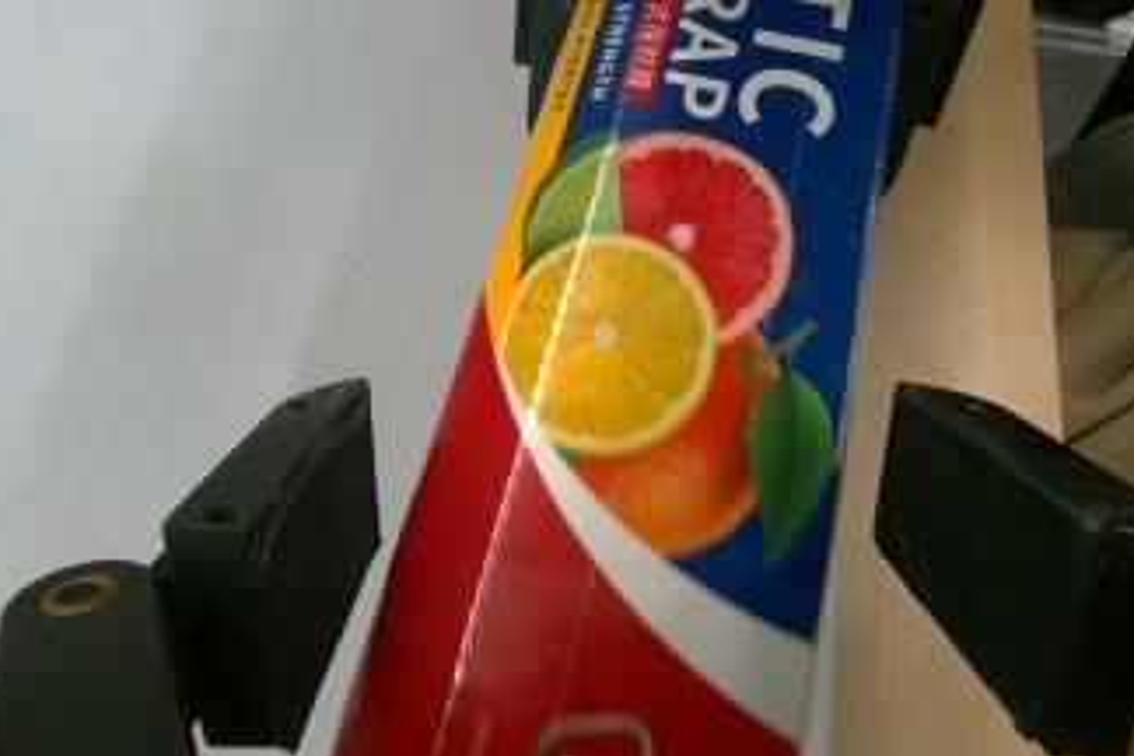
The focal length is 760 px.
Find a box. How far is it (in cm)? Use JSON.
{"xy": [582, 694], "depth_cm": 8.8}
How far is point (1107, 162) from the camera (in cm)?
33.9
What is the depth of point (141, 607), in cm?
6.6
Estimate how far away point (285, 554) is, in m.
0.074
